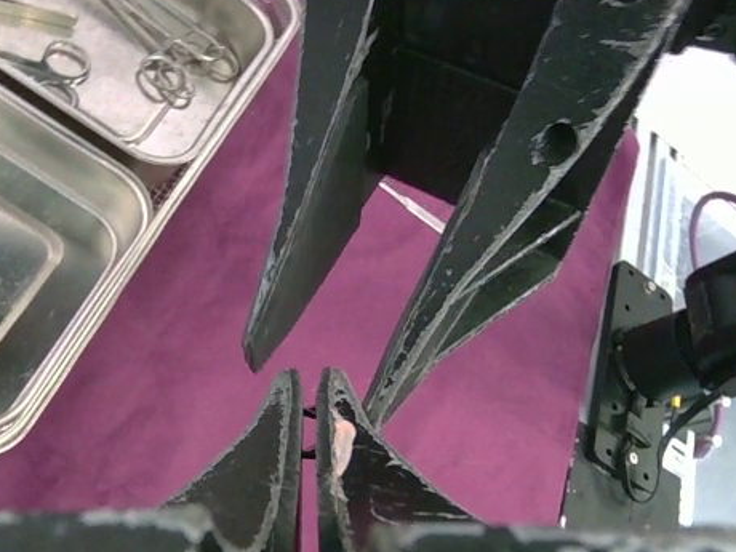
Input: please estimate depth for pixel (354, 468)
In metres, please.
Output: 0.090 metres
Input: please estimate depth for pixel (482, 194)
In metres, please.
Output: 0.155 metres
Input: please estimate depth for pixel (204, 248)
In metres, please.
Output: 0.419 metres
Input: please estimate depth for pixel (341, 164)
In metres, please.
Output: 0.174 metres
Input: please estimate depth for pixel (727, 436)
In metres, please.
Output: 0.623 metres
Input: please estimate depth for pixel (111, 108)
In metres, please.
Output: 0.418 metres
